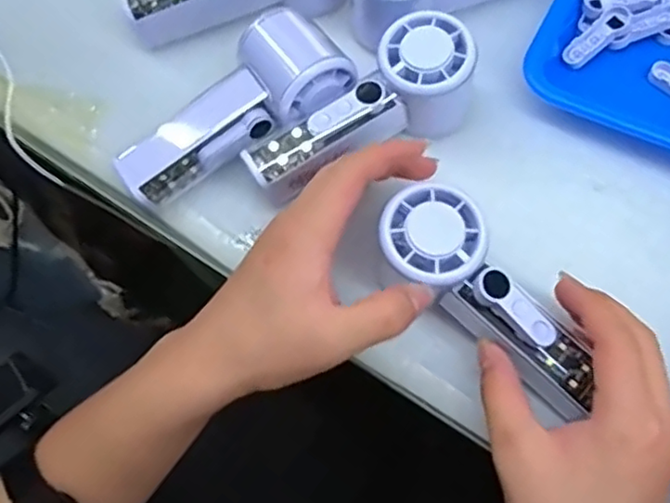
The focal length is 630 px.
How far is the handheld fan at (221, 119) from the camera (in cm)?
38.5
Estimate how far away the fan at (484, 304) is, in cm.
34.1
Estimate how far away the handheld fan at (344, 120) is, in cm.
38.6
